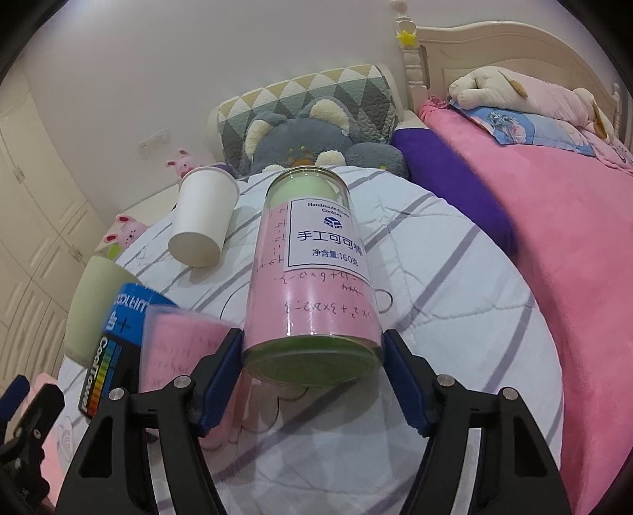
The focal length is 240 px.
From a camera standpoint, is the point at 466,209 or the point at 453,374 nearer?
the point at 453,374

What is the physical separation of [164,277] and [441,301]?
26.2 centimetres

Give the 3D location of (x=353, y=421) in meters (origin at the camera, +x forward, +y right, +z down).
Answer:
(0.109, 0.021, 0.078)

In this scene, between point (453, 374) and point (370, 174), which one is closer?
point (453, 374)

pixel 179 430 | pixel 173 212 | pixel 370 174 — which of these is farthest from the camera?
pixel 173 212

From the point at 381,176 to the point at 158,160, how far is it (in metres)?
1.347

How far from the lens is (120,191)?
1.212 metres

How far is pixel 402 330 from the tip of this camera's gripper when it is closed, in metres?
0.052

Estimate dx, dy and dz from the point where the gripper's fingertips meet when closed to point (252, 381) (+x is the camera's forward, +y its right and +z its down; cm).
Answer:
(0.9, -3.8, 3.2)

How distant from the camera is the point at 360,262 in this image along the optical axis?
115 mm

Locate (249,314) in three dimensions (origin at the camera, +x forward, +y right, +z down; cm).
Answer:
(10.4, -2.8, 1.9)

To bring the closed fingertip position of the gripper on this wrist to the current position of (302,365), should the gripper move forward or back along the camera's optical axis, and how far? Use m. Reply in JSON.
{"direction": "back", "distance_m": 0.034}

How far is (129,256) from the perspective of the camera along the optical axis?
0.298 m

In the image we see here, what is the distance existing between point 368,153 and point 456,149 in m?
0.262

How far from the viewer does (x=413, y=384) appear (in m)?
0.073

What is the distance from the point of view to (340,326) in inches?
3.47

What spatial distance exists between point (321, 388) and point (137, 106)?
4.708ft

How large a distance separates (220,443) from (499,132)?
0.885 metres

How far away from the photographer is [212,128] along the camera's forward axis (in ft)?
2.624

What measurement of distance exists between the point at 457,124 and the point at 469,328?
0.825 m

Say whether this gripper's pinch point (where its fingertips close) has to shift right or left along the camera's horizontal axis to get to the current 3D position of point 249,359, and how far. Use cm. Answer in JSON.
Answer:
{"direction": "left", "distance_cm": 2.6}

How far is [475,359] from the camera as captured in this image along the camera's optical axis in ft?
0.354

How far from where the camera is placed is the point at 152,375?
0.096 meters

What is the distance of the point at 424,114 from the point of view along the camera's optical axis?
0.727m

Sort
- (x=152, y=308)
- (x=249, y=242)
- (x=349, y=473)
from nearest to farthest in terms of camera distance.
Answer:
(x=349, y=473)
(x=152, y=308)
(x=249, y=242)

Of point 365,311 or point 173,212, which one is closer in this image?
point 365,311

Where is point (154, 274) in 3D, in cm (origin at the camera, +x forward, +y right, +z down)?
(24.4, -18.6, 0.3)
